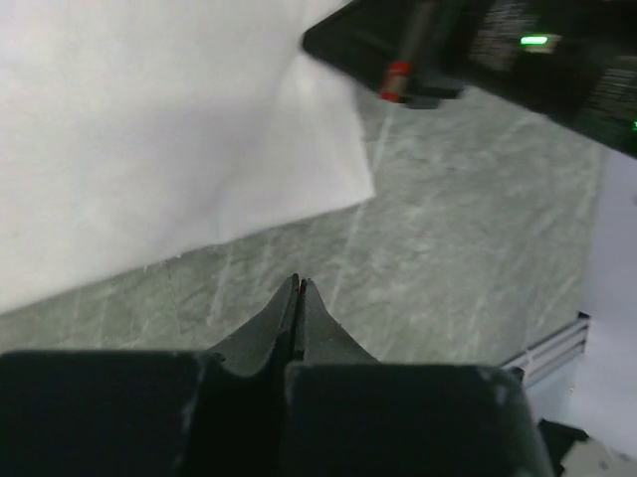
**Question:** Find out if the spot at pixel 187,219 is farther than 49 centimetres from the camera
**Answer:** no

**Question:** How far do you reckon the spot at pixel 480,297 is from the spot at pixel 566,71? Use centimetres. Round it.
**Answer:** 34

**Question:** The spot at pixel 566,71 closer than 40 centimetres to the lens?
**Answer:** yes

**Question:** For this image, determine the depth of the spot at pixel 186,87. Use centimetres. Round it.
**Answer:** 24

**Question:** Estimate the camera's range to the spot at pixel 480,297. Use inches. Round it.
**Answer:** 18

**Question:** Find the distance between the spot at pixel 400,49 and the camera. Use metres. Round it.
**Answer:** 0.20

